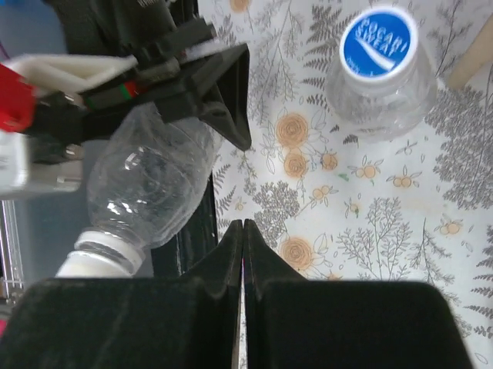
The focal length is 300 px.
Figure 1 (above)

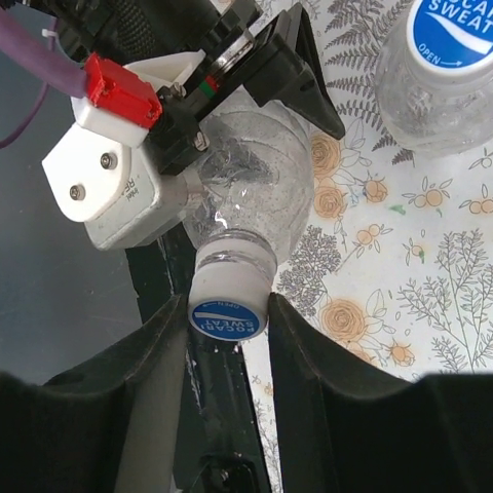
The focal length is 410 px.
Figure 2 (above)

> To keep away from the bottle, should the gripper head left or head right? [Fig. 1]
right
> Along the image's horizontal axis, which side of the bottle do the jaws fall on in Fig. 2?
left
